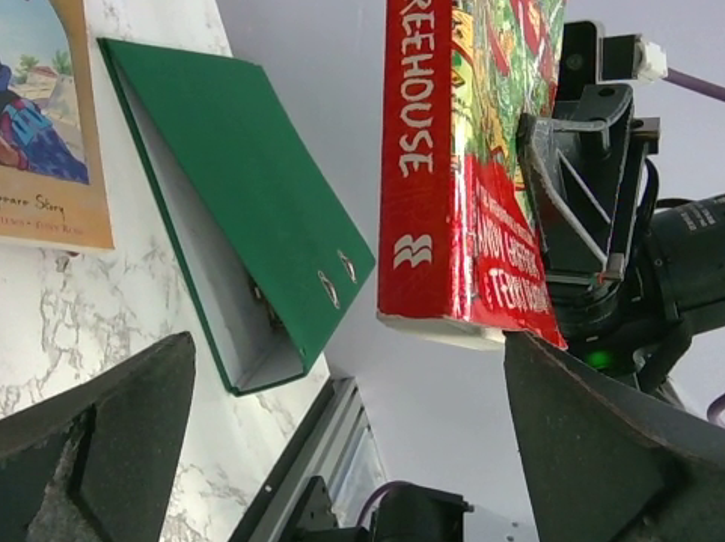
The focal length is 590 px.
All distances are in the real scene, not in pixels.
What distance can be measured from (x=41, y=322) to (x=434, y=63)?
26.3 cm

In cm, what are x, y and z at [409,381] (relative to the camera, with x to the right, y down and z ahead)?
(6.2, 14.7, 78.6)

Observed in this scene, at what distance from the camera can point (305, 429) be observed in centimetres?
61.3

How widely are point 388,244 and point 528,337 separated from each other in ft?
0.126

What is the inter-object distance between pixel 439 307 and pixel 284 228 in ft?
1.352

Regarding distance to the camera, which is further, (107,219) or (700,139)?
(700,139)

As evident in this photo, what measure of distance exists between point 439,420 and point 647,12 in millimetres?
541

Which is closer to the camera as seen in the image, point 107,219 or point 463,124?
point 463,124

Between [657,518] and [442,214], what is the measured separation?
0.243 feet

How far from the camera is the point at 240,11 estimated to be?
0.699m

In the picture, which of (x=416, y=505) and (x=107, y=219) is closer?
(x=107, y=219)

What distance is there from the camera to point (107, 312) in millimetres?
358

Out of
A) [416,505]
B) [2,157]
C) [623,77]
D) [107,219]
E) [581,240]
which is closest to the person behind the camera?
[581,240]

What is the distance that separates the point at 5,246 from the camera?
0.295 metres

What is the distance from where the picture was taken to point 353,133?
28.13 inches

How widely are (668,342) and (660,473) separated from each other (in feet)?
0.960

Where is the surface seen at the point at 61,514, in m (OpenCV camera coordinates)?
(-0.042, 0.034, 0.080)

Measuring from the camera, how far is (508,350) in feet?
0.485

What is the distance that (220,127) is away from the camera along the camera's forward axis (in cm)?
51.3

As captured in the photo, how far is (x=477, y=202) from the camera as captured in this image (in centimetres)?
14.6

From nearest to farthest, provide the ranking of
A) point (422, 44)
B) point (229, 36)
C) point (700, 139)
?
point (422, 44), point (700, 139), point (229, 36)

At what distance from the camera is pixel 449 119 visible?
13.5cm

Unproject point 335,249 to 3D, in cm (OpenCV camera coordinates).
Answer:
(-2.9, -2.3, 62.2)
